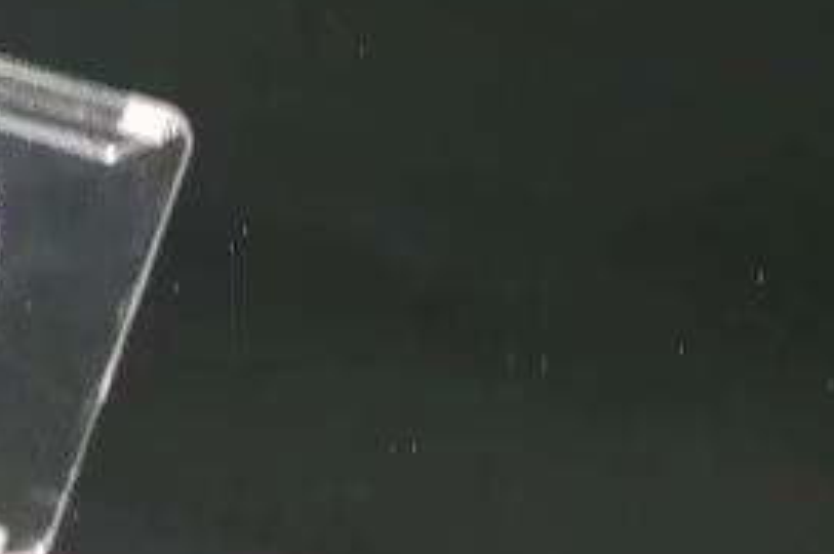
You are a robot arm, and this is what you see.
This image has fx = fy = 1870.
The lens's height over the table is 385 millimetres.
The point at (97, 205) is 181 millimetres above the table.
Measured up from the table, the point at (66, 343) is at 181 millimetres.
